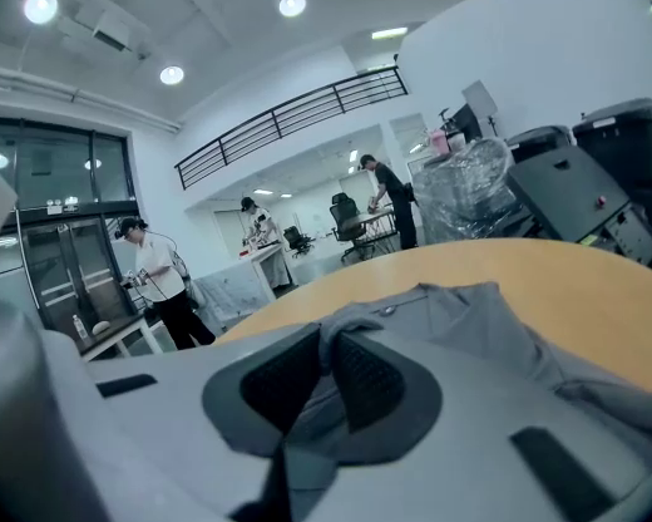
From this vantage point, how far off is the spot at (297, 144)? Roughly is fine.
roughly 3.5m
From this vantage point, how far off is the spot at (181, 85)? Roughly is fine.
roughly 2.8m
From this vantage point, how far off is the spot at (413, 84)? Roughly is fine.
roughly 2.6m
From this vantage point, how far off is the spot at (286, 63)? Roughly is fine.
roughly 3.0m
From this vantage point, how far off is the spot at (171, 122)? Roughly is fine.
roughly 3.3m
